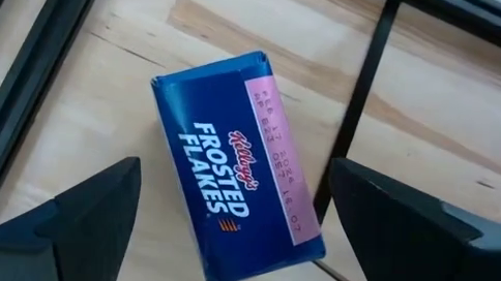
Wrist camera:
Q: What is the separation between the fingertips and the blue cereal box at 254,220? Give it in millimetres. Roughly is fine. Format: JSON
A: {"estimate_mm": 15}
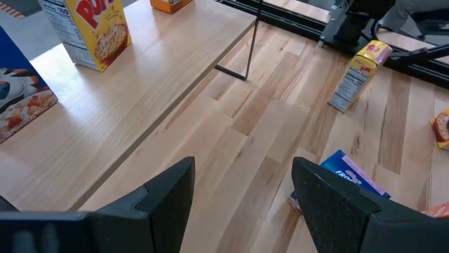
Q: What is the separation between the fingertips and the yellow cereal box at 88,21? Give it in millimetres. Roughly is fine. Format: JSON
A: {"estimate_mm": 247}
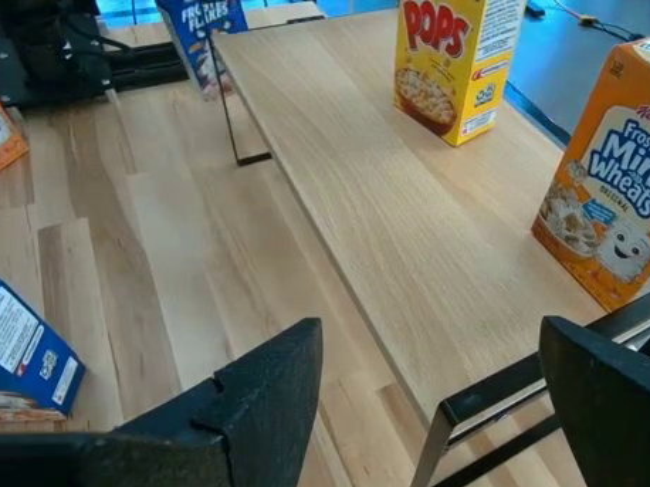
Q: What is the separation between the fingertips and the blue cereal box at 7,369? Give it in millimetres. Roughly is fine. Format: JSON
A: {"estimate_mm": 299}
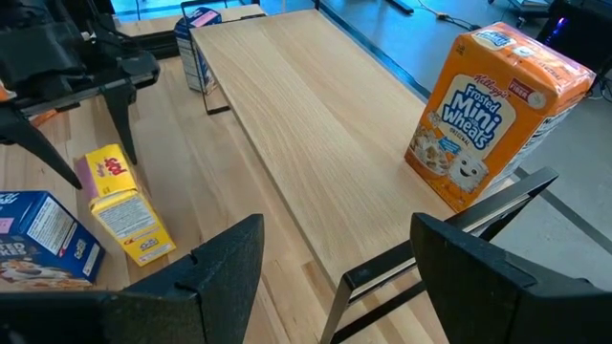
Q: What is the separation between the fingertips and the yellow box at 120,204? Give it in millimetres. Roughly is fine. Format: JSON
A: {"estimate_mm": 250}
